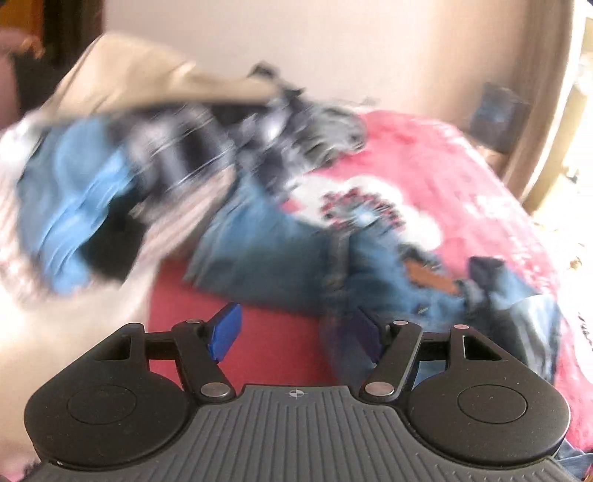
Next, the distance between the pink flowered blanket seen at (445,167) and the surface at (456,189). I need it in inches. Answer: Roughly 3.5 in.
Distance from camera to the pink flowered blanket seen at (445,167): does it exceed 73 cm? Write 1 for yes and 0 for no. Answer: 0
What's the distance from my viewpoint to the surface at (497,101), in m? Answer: Around 1.140 m.
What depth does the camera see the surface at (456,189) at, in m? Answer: About 0.462 m.
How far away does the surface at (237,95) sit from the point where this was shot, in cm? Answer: 20.8 cm from the camera.
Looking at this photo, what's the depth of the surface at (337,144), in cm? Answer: Depth: 44.3 cm.
